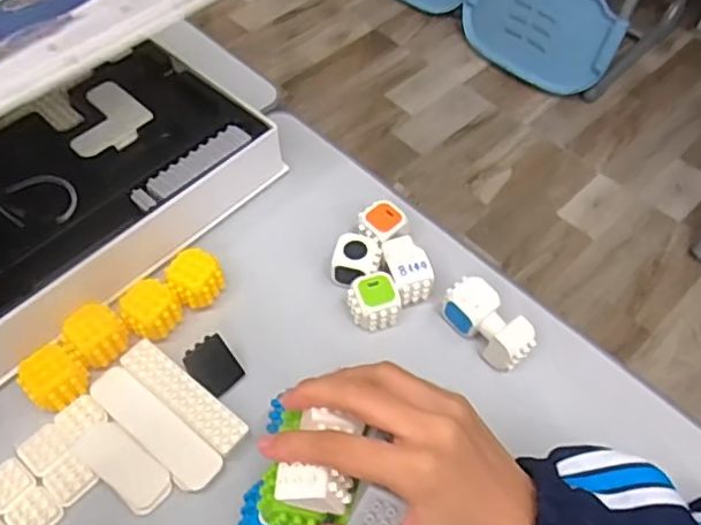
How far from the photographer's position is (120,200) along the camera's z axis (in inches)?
19.21

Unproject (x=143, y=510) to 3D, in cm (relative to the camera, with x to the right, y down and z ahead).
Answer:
(-12.9, 15.5, 40.4)

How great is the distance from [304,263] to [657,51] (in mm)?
1543

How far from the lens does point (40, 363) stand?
0.429 meters

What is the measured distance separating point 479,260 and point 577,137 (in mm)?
1134

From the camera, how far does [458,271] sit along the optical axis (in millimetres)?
500

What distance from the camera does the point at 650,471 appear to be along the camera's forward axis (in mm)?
370

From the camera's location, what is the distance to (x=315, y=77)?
1547mm

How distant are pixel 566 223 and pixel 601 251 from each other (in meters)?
0.096

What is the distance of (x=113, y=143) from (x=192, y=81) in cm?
9.1

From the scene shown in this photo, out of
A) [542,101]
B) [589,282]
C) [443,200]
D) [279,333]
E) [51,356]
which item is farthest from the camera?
[542,101]

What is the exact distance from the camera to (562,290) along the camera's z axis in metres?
1.231

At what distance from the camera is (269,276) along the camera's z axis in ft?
1.675

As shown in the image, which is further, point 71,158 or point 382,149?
point 382,149

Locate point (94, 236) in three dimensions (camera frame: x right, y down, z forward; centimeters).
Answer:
(-18.9, -1.9, 48.4)

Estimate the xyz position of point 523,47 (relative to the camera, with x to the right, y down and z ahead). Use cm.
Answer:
(40.8, -50.7, 153.4)

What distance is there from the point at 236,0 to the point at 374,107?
0.481 metres

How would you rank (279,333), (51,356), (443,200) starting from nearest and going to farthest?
(51,356) → (279,333) → (443,200)

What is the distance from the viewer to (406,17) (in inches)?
67.38

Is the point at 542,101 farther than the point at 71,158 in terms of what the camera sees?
Yes

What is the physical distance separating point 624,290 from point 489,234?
280mm

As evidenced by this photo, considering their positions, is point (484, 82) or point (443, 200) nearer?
point (443, 200)

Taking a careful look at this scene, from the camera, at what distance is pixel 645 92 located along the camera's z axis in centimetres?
158.5
